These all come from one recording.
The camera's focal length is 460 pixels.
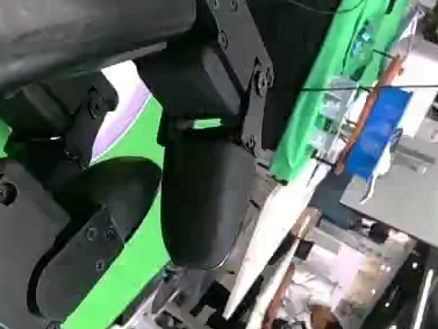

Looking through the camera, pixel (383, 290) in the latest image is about 602.5 cm away.
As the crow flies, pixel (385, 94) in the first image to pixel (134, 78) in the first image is 83.1 cm.
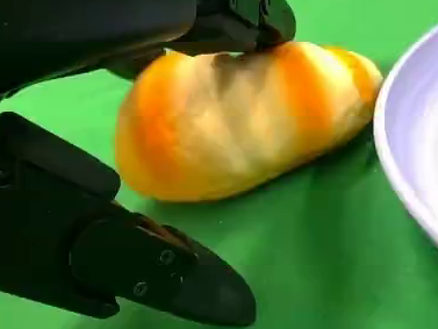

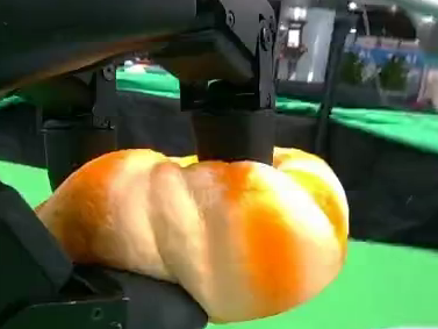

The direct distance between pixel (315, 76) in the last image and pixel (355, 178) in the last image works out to 85.6 cm.
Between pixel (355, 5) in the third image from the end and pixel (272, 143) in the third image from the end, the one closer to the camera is pixel (355, 5) in the third image from the end.
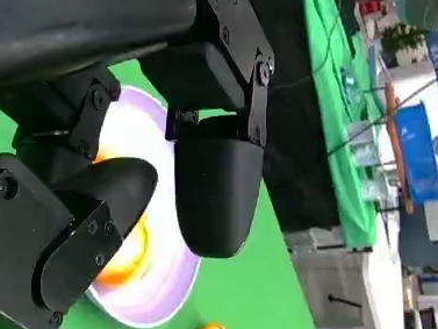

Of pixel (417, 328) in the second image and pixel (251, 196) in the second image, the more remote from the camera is pixel (251, 196) in the second image.
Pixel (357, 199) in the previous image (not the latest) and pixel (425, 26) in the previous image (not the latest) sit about 86.0 cm from each other.
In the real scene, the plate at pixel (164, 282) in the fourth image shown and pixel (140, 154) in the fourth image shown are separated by 11.6 cm, point to point.
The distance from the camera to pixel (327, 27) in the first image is 94.9 cm.
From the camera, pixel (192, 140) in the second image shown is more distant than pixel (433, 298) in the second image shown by 4.3 cm.
